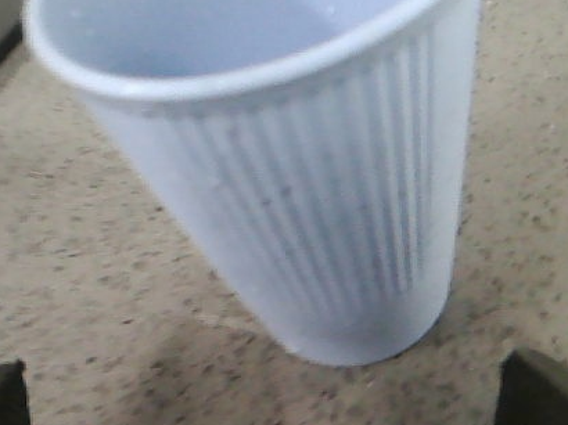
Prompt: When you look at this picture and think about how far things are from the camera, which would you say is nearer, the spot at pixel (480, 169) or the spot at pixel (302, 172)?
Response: Between the spot at pixel (302, 172) and the spot at pixel (480, 169), the nearer to the camera turns out to be the spot at pixel (302, 172).

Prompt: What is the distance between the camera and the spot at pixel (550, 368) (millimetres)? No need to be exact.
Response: In this image, the depth of the spot at pixel (550, 368) is roughly 106 mm.

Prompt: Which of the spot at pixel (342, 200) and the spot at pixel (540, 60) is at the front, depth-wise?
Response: Of the spot at pixel (342, 200) and the spot at pixel (540, 60), the lower depth value goes to the spot at pixel (342, 200).

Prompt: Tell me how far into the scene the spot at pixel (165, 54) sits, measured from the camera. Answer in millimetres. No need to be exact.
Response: The camera is separated from the spot at pixel (165, 54) by 152 mm.

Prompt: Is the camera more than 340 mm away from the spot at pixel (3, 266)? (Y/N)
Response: N

